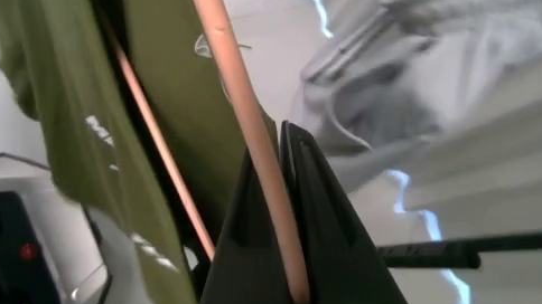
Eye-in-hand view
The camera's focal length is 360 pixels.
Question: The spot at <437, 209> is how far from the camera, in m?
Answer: 1.272 m.

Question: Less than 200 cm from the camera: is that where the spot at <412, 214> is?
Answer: Yes.

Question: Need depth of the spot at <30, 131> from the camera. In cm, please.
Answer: 98.9 cm.

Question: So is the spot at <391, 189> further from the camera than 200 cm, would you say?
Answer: No.

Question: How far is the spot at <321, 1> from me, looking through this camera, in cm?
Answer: 150.2 cm.

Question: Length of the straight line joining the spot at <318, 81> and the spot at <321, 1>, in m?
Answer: 1.102 m.

